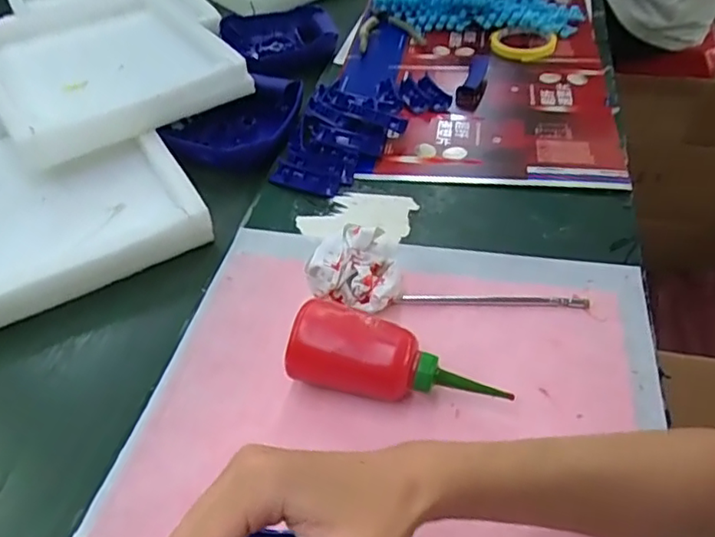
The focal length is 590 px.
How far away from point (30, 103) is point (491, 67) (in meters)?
0.624

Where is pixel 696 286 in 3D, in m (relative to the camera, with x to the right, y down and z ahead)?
(0.737, 0.039, 1.293)

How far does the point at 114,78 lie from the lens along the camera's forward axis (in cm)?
80.1

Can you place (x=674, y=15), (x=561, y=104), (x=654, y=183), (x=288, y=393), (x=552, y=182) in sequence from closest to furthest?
(x=288, y=393) < (x=552, y=182) < (x=561, y=104) < (x=654, y=183) < (x=674, y=15)

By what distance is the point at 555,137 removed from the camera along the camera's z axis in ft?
2.374

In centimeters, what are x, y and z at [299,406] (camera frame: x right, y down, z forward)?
(-4.7, 11.1, 47.9)

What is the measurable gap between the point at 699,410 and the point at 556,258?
67.3 cm

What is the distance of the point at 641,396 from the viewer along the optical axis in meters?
0.463

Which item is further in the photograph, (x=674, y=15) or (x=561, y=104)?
(x=674, y=15)

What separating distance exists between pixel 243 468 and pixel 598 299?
0.393 metres

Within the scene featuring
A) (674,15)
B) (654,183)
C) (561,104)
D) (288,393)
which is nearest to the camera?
(288,393)

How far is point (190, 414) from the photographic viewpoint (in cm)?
48.0

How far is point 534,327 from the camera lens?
520 mm

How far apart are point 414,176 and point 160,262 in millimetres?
298

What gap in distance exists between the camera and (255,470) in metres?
0.252

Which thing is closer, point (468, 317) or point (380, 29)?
point (468, 317)

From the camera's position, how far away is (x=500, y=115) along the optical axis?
764 mm

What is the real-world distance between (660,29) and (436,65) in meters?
0.831

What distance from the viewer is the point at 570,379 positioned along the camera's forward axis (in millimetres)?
478

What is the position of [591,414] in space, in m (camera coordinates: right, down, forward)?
(0.179, 0.111, 0.453)

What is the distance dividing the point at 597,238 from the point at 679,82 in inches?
24.56

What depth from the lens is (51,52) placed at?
2.814 ft

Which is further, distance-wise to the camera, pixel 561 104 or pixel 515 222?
pixel 561 104
